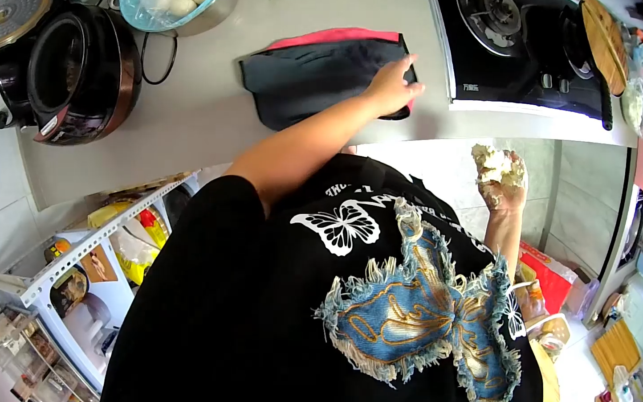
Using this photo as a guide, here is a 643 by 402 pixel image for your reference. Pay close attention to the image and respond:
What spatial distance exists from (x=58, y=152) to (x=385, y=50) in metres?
1.217

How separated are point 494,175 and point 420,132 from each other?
247 millimetres

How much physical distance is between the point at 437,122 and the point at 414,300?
540mm

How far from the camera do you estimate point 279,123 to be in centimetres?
57.1

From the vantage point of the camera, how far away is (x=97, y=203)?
843 mm

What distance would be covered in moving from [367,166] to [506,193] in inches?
10.39

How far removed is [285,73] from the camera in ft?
1.715

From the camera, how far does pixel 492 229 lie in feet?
1.280

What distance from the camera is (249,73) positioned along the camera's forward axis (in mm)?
515

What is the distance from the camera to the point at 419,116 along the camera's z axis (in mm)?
582

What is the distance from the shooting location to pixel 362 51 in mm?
528

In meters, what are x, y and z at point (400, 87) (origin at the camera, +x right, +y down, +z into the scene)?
(0.127, -0.176, 0.389)

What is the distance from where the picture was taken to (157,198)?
939mm

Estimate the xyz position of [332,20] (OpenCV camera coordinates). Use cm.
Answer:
(4.0, -41.9, 53.8)

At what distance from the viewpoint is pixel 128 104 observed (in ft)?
1.527

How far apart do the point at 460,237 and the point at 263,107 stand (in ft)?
1.539

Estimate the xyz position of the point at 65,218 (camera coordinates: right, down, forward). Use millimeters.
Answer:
(-872, 46, 632)
